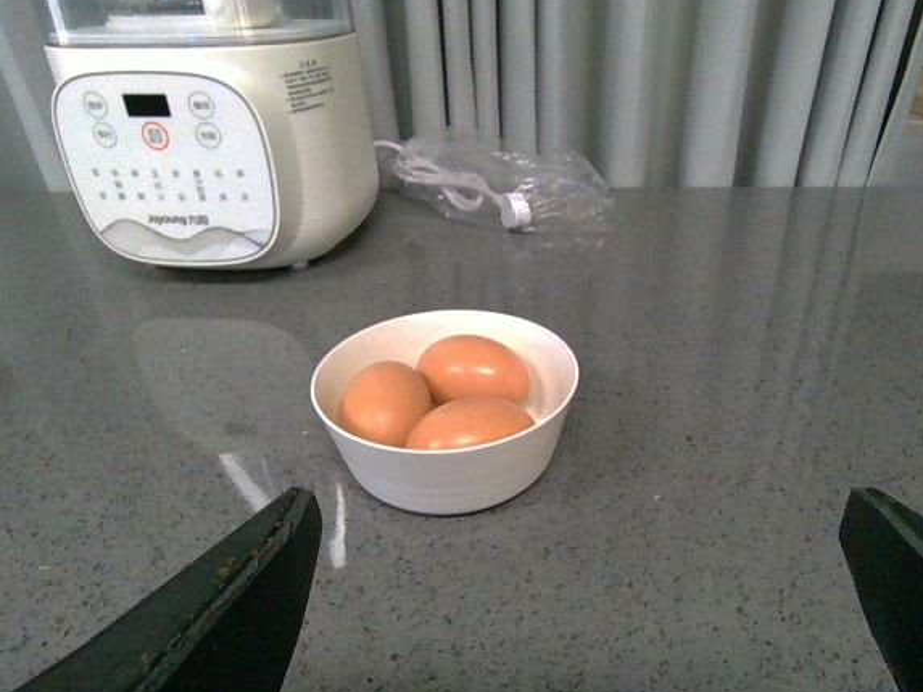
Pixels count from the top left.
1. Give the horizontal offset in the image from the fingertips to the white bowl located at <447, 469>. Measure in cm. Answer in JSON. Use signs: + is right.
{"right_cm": -3.5}
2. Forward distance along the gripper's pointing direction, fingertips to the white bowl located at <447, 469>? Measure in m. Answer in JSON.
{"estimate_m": 0.114}
